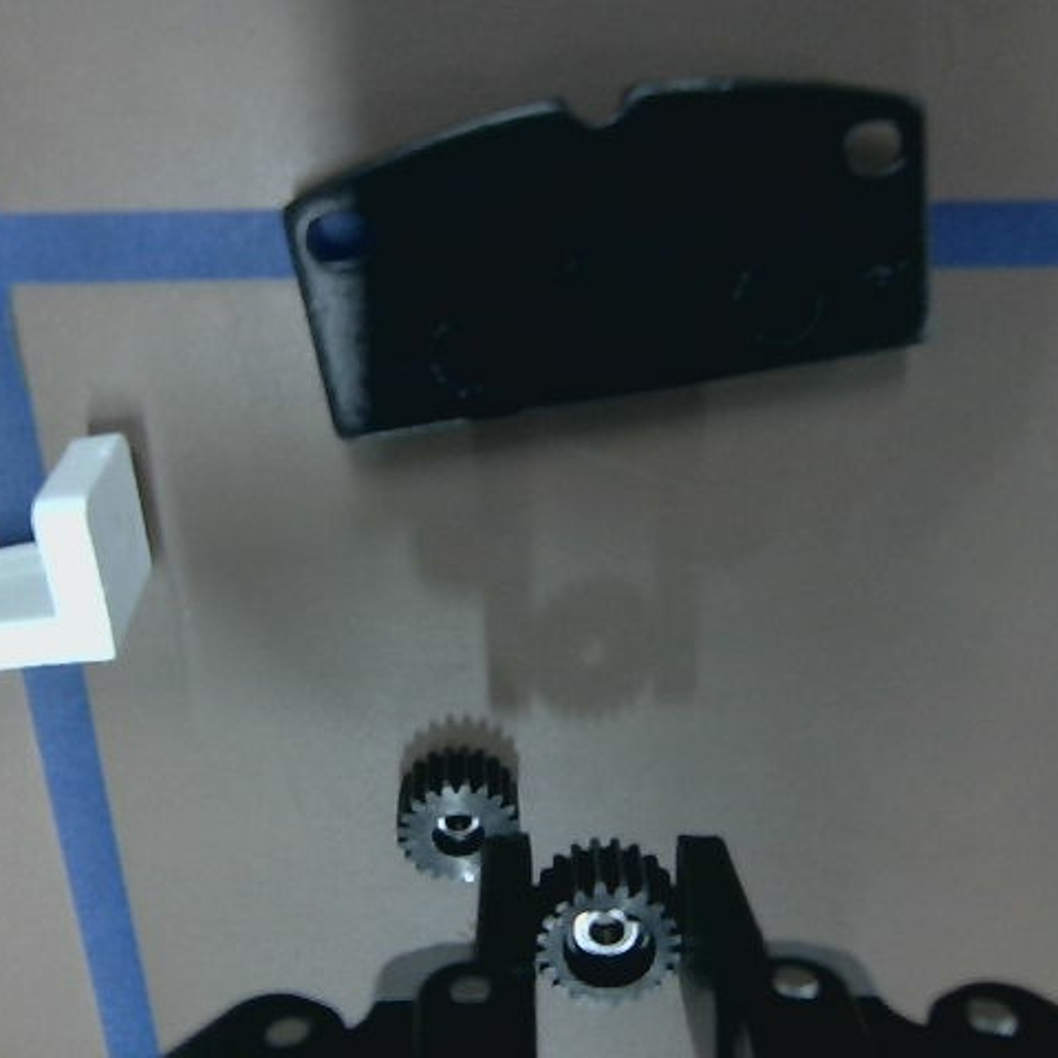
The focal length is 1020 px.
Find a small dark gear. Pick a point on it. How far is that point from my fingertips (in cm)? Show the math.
Where the fingertips would meet: pixel (603, 899), depth ≈ 16.0 cm
Small dark gear: pixel (609, 942), depth ≈ 14.1 cm
Ahead = object depth - fingertip depth = 14.1 - 16.0 = -1.9 cm
Right of the fingertips ≈ -0.1 cm
Down from the fingertips ≈ -0.1 cm
Straight-line distance = √(ahead² + right² + down²) = √((-1.9)² + (-0.1)² + (-0.1)²) = 1.9 cm
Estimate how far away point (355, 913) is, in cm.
19.5
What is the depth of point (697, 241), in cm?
14.3
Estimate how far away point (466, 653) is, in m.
0.176
